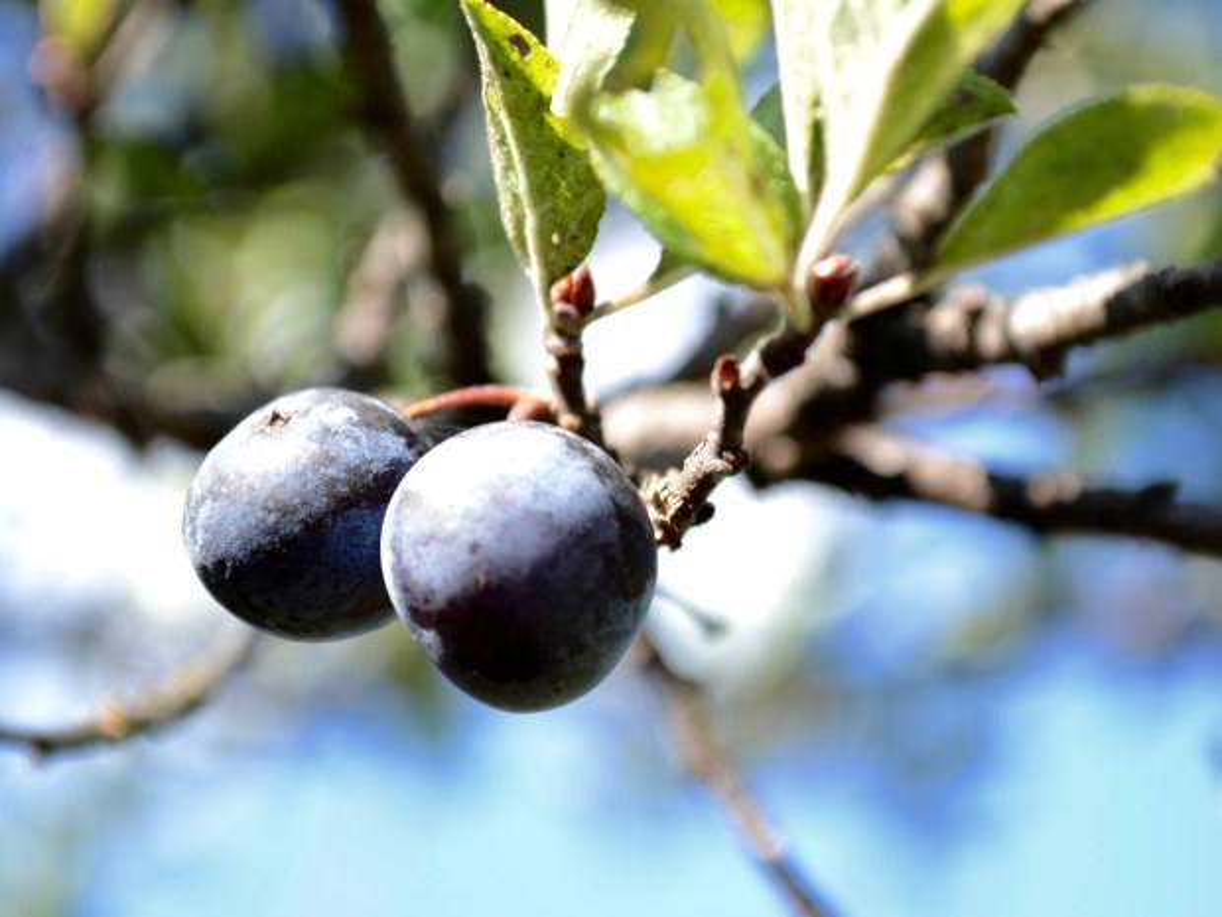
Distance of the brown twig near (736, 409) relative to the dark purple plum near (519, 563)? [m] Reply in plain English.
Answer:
~0.018 meters
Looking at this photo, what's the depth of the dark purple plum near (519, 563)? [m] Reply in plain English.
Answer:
About 0.144 meters.
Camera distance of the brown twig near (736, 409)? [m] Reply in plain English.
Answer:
Close to 0.148 meters.
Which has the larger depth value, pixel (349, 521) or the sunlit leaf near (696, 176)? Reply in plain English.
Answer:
Pixel (349, 521), it's more distant.
